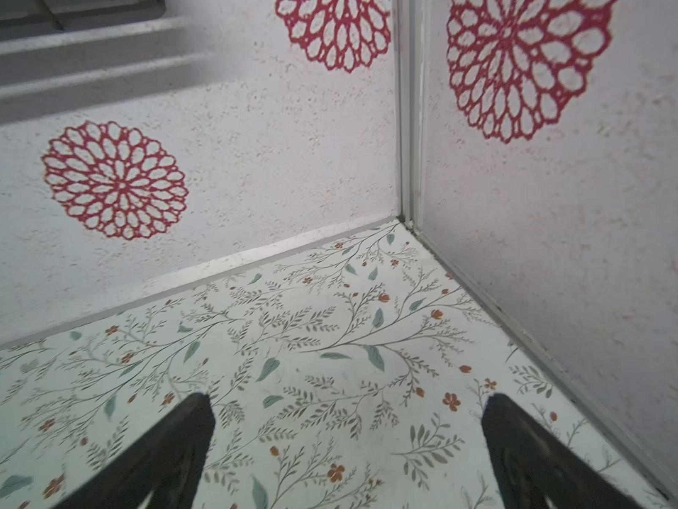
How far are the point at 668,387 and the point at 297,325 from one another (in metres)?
0.373

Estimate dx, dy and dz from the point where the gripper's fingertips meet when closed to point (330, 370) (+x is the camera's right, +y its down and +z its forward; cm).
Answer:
(-1.1, 7.8, 23.9)

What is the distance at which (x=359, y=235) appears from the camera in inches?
20.81

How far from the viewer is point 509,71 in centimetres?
29.1

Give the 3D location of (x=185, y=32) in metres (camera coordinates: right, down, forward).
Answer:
(-0.194, -0.263, 0.361)

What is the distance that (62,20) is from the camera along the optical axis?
0.848ft

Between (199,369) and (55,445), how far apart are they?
151mm

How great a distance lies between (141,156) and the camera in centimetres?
41.9

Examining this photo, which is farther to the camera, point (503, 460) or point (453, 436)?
point (453, 436)

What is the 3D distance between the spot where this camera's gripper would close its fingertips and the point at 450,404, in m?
0.237

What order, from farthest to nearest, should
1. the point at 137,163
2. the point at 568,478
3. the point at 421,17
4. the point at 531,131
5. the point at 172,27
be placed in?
the point at 137,163
the point at 421,17
the point at 172,27
the point at 531,131
the point at 568,478

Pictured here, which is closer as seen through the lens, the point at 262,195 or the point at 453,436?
the point at 453,436

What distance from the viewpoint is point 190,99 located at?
39.9 cm

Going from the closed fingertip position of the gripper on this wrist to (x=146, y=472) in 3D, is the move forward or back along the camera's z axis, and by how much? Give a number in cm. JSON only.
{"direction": "back", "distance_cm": 2.7}

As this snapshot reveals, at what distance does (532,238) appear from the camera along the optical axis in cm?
32.6

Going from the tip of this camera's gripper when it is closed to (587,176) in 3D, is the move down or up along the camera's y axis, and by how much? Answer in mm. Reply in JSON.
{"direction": "up", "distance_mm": 115}

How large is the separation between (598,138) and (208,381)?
1.511ft

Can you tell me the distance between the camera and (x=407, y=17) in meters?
0.394

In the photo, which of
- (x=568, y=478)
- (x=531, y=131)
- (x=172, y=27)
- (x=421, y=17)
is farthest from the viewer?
(x=421, y=17)

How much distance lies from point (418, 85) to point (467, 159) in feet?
0.463

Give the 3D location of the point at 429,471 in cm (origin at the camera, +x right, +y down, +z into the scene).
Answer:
(7.9, 17.6, 24.8)

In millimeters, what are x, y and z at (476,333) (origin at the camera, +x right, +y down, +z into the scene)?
(166, 89, 337)

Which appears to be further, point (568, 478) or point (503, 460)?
point (503, 460)

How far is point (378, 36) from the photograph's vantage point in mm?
423

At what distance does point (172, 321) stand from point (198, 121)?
10.92 inches

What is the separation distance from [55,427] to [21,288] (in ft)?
0.824

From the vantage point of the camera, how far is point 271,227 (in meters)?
0.538
